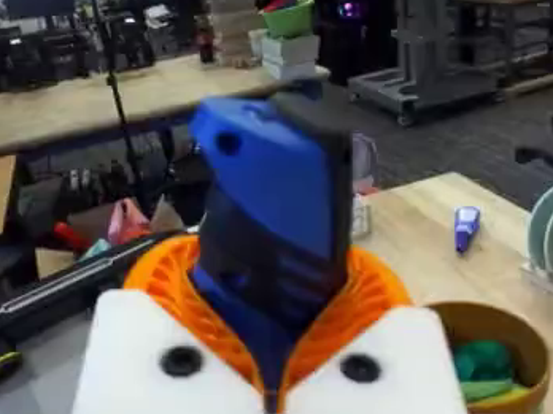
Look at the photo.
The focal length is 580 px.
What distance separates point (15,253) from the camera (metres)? 0.876
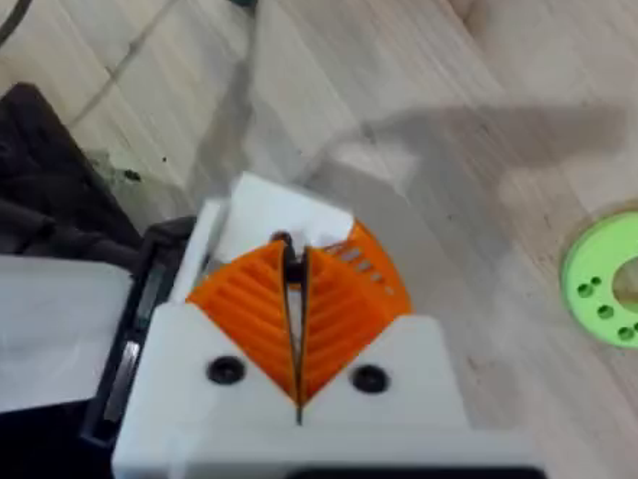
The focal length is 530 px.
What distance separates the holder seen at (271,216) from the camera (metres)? 0.218
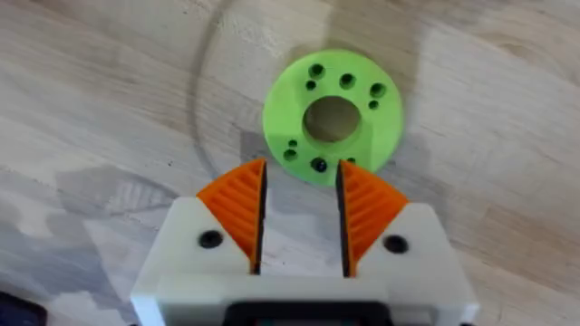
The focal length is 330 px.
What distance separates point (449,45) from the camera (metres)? 0.204
